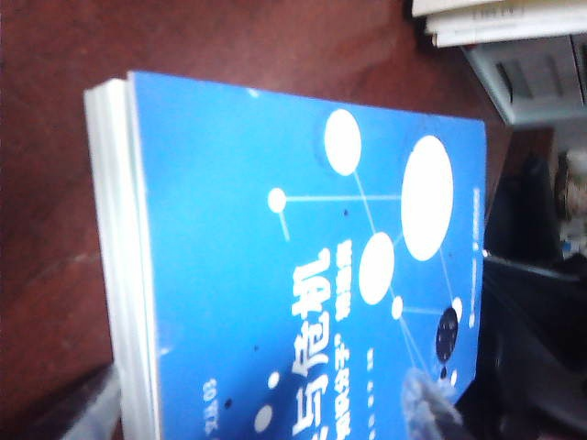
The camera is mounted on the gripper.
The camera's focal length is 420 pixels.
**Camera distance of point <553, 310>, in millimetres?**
255 mm.

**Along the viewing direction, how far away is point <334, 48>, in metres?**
0.166 m.

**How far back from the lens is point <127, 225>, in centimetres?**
9.1 cm.

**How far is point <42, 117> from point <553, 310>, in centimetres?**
27.7 cm.

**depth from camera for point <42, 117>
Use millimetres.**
86 mm.

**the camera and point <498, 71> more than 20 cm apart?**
Yes.

